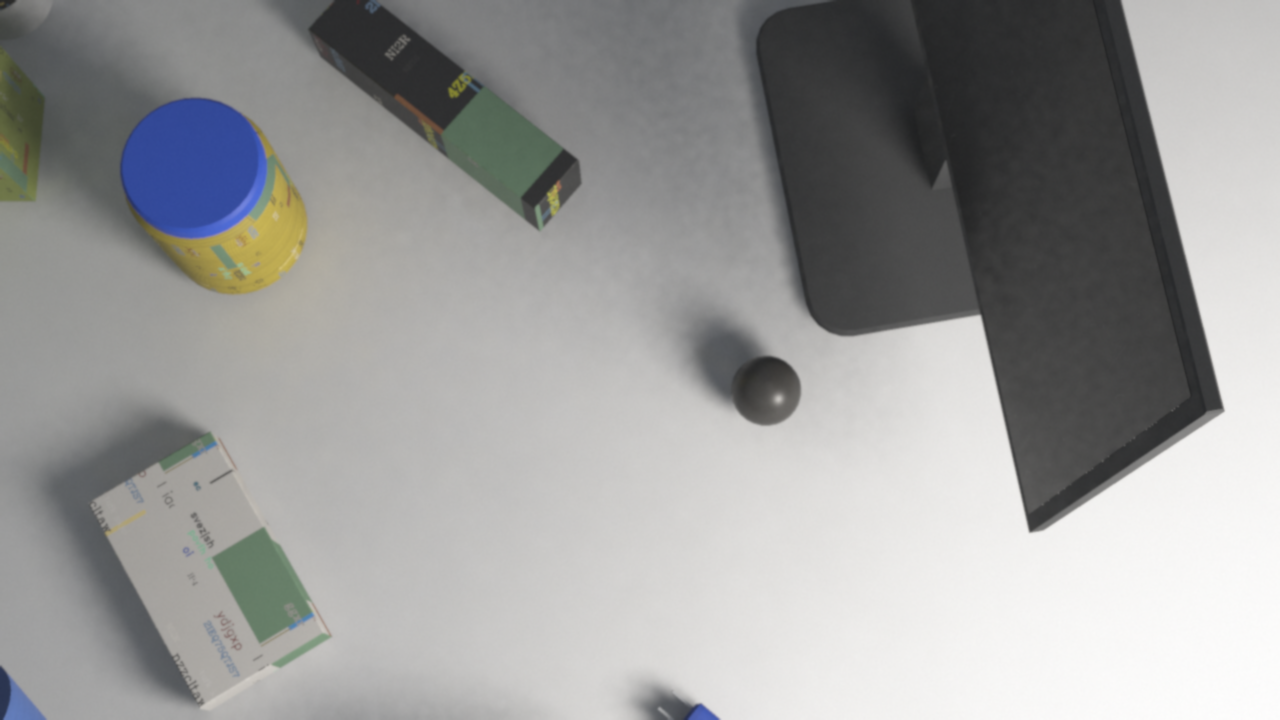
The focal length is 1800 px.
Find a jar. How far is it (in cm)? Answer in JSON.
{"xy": [213, 195], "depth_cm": 101.1}
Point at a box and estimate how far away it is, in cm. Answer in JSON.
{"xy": [447, 108], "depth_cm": 110.7}
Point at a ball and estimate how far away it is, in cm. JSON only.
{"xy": [766, 390], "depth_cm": 106.8}
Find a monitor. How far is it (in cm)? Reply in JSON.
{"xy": [1024, 209], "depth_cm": 87.6}
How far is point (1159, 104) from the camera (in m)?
1.153
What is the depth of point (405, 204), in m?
1.140
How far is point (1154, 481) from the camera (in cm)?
109.7
